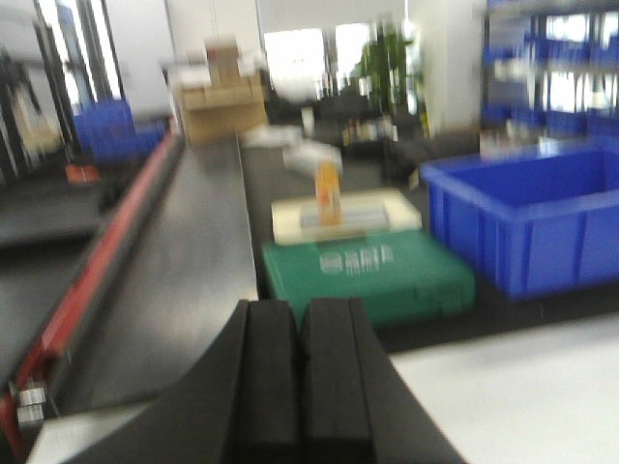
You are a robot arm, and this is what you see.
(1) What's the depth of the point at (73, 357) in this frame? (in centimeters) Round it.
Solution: About 74 cm
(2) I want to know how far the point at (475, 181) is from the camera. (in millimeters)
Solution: About 1103 mm
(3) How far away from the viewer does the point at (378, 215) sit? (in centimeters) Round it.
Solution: About 126 cm
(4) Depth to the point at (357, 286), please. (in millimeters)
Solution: About 796 mm
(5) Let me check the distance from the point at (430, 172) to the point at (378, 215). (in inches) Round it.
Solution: About 10 in
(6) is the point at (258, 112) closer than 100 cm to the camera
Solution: Nope
